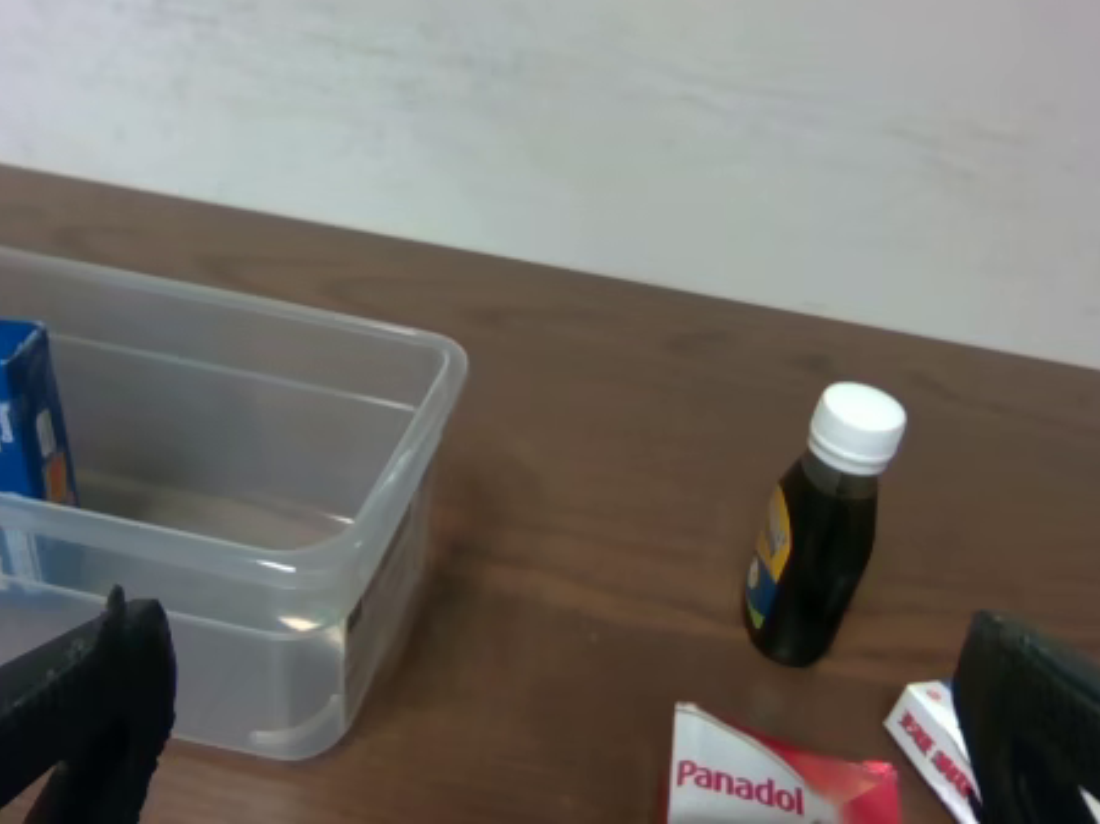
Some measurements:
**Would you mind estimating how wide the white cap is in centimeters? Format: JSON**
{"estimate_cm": 2.9}

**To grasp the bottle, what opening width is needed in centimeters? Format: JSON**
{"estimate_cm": 3.8}

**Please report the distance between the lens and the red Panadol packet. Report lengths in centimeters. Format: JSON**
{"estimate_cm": 23.7}

